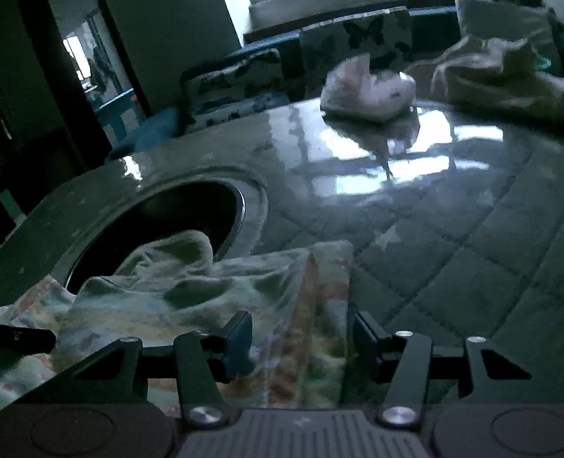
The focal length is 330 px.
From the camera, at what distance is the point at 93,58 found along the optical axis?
10.551ft

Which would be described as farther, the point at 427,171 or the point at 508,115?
the point at 508,115

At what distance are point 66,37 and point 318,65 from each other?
3.321 metres

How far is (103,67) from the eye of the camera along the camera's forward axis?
11.148ft

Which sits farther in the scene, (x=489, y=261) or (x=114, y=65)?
(x=114, y=65)

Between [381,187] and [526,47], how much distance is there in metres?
0.306

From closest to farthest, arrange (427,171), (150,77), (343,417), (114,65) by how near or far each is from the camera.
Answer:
1. (343,417)
2. (427,171)
3. (150,77)
4. (114,65)

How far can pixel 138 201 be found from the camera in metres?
0.434

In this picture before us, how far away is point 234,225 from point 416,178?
16.5 cm

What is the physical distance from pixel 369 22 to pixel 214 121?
3.184ft

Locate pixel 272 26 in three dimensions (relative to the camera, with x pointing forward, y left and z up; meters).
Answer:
(1.903, 0.084, 1.342)

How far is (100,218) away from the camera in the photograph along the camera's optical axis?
0.442 m

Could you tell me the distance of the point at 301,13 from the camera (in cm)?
207.9

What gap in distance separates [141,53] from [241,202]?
7.013 ft

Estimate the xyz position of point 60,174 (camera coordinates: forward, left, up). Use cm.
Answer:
(250.0, 203.1, 51.1)

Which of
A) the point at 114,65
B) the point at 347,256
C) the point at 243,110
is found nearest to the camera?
the point at 347,256

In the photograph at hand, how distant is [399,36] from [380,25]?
4.46 inches

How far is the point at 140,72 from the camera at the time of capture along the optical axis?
6.416ft

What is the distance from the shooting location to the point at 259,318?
0.179 m

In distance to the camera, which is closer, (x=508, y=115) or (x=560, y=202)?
(x=560, y=202)

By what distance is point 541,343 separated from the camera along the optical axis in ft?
0.395

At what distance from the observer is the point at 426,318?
0.527 feet

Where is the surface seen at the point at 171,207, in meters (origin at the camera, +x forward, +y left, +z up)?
(0.378, 0.131, 0.025)
